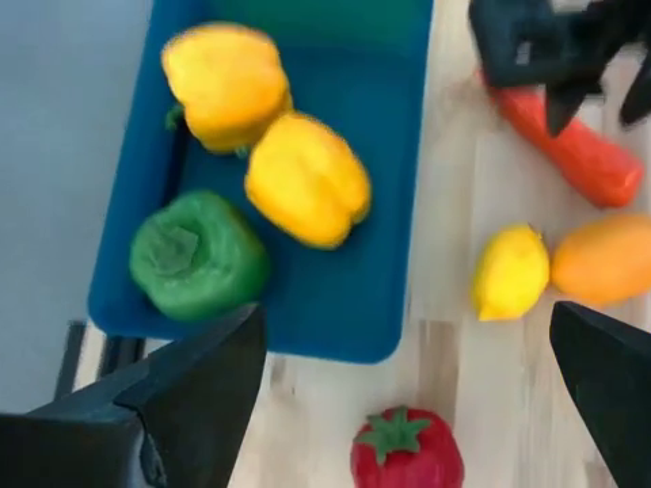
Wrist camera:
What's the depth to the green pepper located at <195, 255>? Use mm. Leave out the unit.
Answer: 258
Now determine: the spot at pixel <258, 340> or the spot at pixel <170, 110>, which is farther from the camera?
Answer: spot at pixel <170, 110>
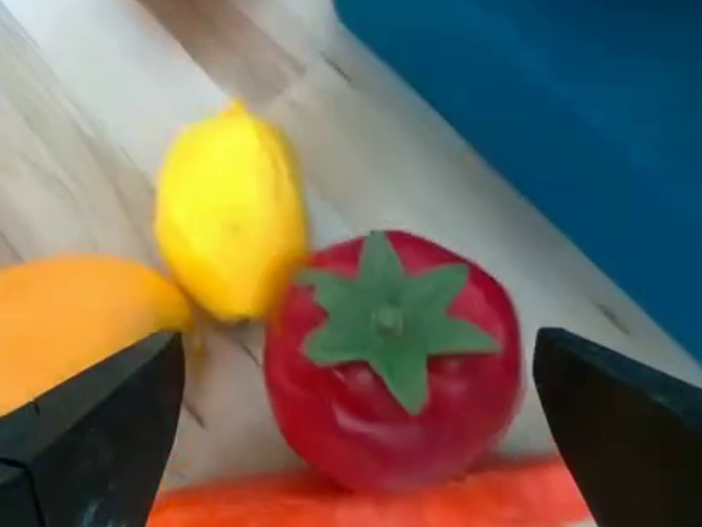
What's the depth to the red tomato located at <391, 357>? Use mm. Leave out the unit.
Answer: 123
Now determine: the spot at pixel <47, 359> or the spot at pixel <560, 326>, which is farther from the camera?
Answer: spot at pixel <560, 326>
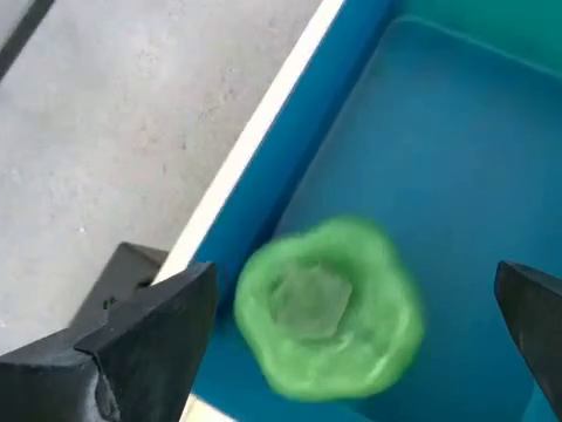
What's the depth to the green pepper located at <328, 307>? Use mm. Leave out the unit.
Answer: 136
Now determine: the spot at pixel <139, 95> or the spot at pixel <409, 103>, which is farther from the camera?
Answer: spot at pixel <139, 95>
